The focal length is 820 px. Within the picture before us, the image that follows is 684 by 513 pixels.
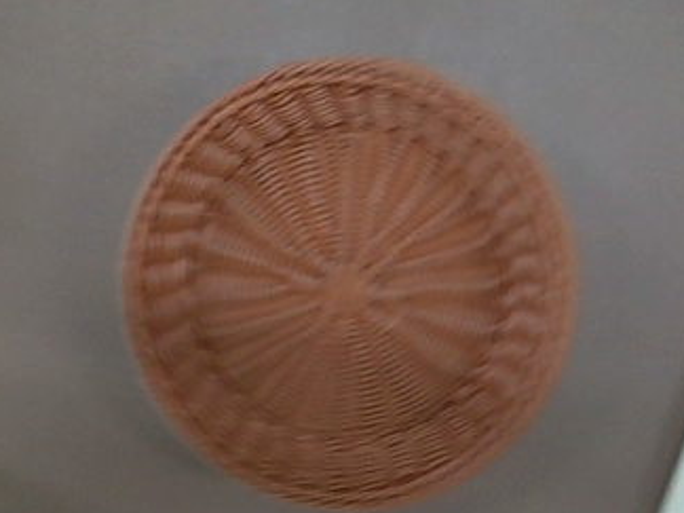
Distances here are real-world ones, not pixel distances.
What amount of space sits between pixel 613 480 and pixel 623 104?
0.871 feet

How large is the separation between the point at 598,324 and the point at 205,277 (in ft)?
0.916

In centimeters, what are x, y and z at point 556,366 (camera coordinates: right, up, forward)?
(13.8, -7.1, 52.4)

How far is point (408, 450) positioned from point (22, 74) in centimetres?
37.8

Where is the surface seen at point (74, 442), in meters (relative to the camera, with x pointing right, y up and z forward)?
(-0.203, -0.142, 0.608)

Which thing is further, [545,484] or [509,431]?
[545,484]

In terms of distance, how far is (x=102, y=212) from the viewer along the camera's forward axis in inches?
23.38

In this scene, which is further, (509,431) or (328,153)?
(328,153)

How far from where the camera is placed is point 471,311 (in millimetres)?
567

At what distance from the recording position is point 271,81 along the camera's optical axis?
525 millimetres

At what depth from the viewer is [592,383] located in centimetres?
58.3

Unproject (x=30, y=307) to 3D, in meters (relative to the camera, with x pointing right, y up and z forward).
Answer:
(-0.230, -0.038, 0.602)

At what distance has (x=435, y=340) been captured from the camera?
57.2 centimetres

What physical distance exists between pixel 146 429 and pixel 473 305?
0.259 m

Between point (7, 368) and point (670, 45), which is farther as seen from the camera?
point (7, 368)

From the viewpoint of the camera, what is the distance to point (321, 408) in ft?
1.903

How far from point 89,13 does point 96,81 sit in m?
0.045

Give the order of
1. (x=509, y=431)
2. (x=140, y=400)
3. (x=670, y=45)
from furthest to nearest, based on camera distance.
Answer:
(x=140, y=400) → (x=670, y=45) → (x=509, y=431)

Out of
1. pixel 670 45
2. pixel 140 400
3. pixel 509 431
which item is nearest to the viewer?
pixel 509 431

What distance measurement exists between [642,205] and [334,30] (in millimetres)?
242

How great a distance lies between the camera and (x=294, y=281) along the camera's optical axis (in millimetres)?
577

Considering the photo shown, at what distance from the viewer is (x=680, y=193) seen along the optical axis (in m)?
0.571

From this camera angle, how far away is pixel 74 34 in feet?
1.925
